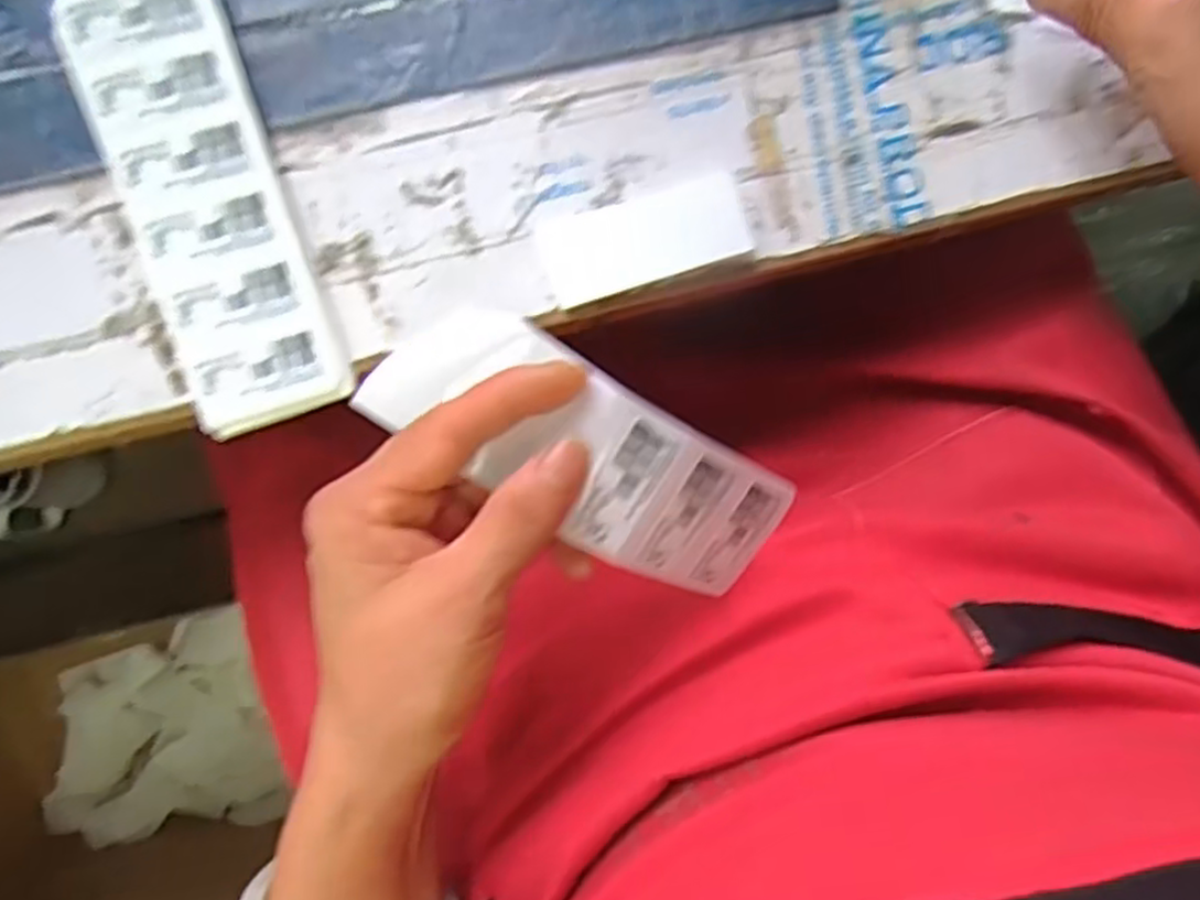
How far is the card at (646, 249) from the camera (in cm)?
30.3
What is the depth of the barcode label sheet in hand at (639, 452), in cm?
26.3
